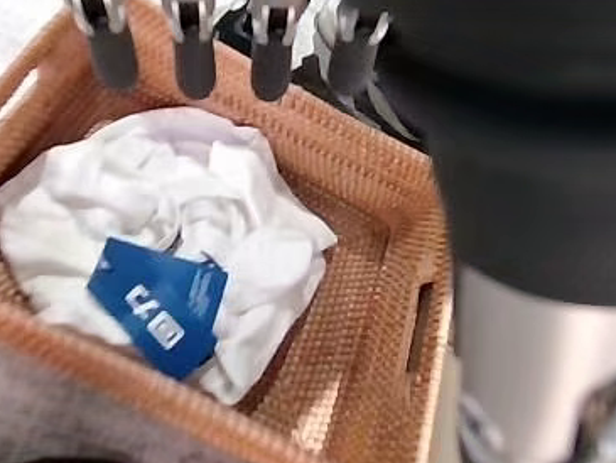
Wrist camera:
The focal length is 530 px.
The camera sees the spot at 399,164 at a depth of 0.51 m.
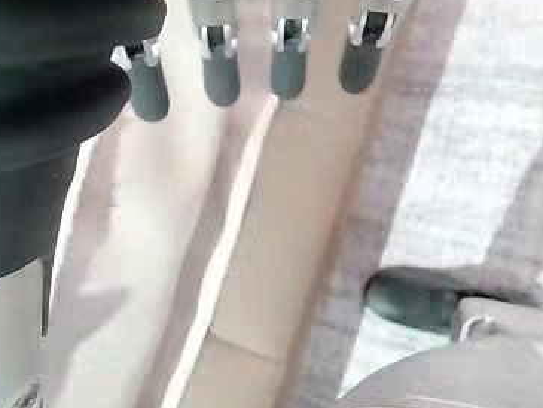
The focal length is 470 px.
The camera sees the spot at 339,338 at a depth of 0.63 m.
